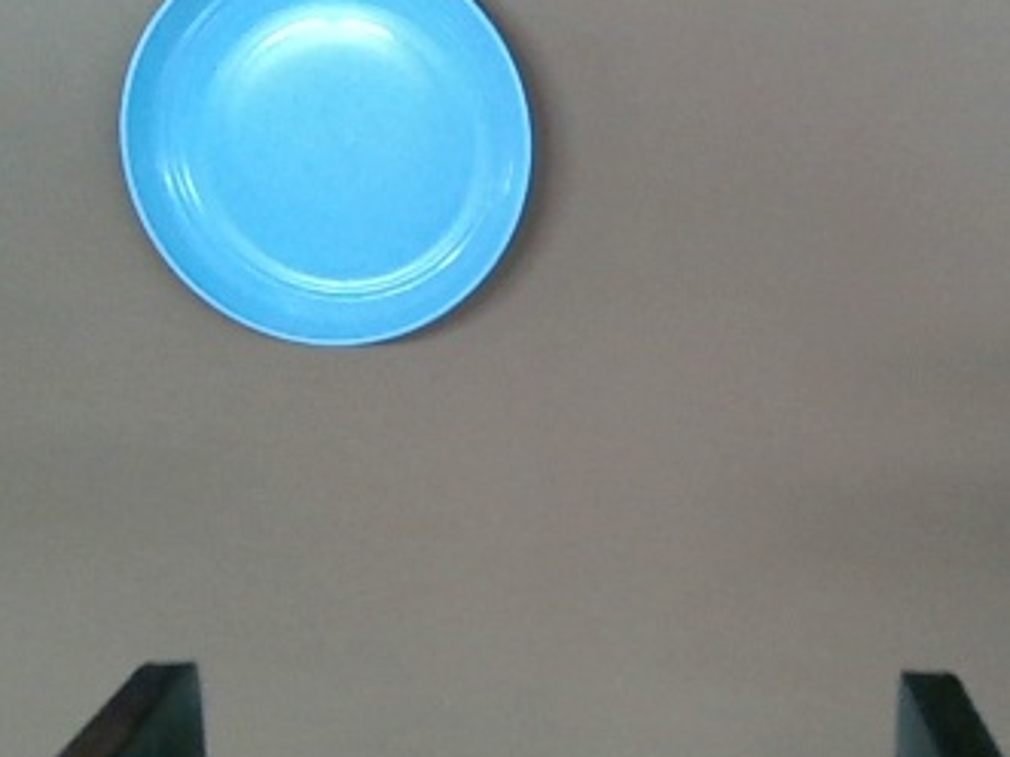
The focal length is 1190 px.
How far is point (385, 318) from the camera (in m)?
0.59
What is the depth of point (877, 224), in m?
0.59
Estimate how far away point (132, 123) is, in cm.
56.8
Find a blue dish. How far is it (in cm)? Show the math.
Location: (321, 96)
Opposite edges: (123, 138), (529, 138)
Apparent size = 529 − 123 = 406 px
Real size ≈ 19.7 cm
Distance = focal length × real size ÷ apparent size = 1190 × 19.7 ÷ 406 = 57.7 cm
